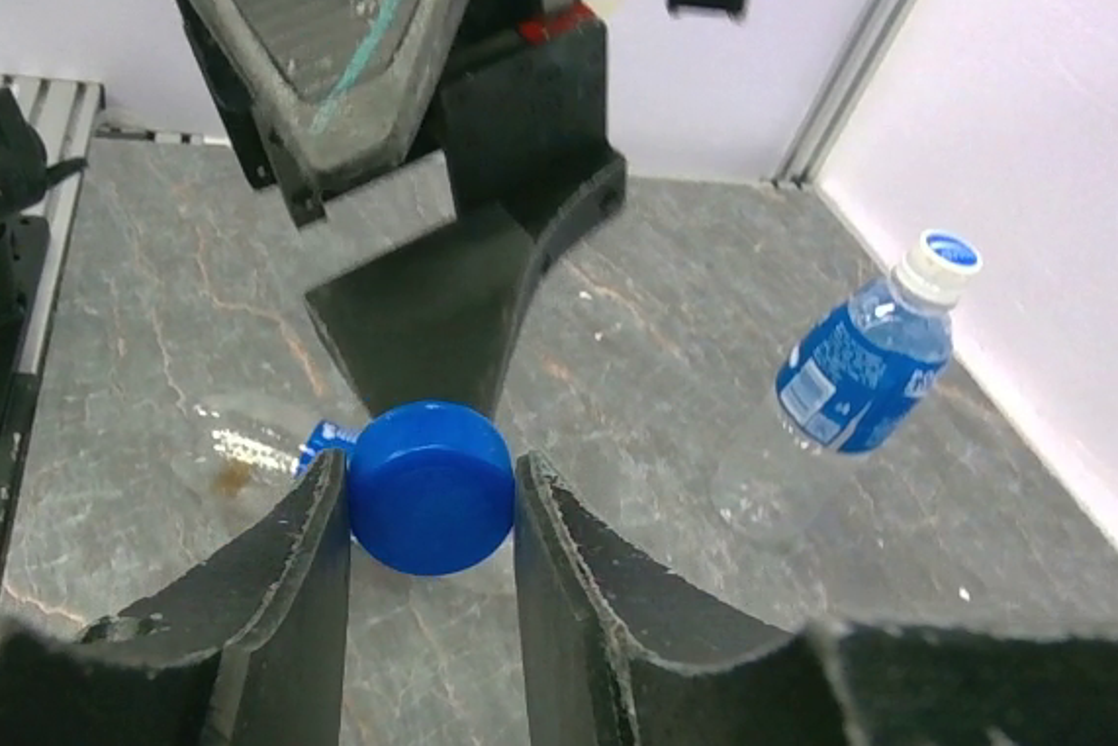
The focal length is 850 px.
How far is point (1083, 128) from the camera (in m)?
0.64
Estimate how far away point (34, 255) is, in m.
0.56
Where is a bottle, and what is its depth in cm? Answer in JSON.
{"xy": [854, 378], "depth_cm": 41.8}
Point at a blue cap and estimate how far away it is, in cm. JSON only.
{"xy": [433, 486], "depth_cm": 12.3}
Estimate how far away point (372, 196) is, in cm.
70.1
